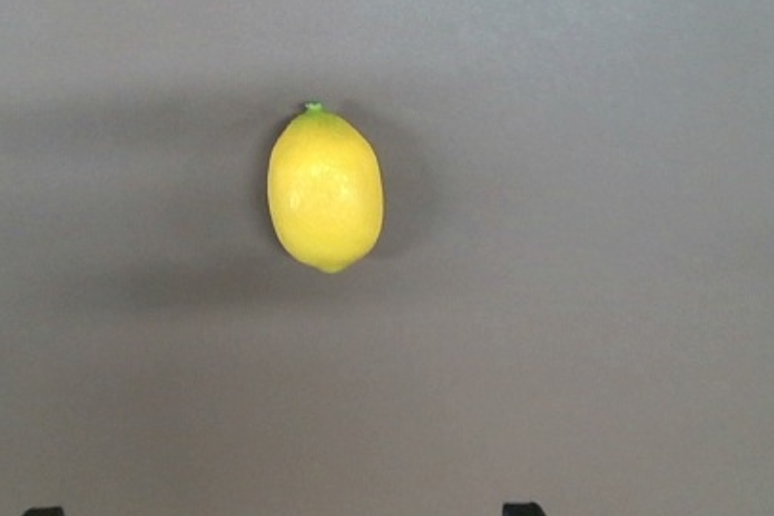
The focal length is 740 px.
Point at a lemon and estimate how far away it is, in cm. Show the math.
Location: (323, 186)
Edge pixels: (325, 109), (325, 272)
Span in the image = 272 - 109 = 163 px
Actual span ≈ 8.8 cm
Depth = focal length * actual span / span in the image = 740 * 8.8 / 163 = 40.0 cm
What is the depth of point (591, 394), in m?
0.469
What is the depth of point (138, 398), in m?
0.489
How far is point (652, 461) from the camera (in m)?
0.478
